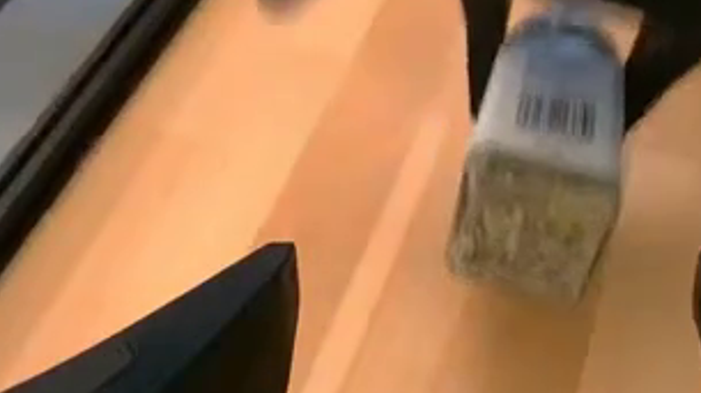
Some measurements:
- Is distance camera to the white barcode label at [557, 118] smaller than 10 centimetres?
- No
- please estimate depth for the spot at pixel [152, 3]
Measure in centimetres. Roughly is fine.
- ~40 centimetres
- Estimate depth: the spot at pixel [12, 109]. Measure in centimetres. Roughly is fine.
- ~166 centimetres
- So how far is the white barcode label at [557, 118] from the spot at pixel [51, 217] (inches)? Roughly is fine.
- ~9 inches
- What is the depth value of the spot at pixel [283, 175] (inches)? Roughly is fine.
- ~13 inches
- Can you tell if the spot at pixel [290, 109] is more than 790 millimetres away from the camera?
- No
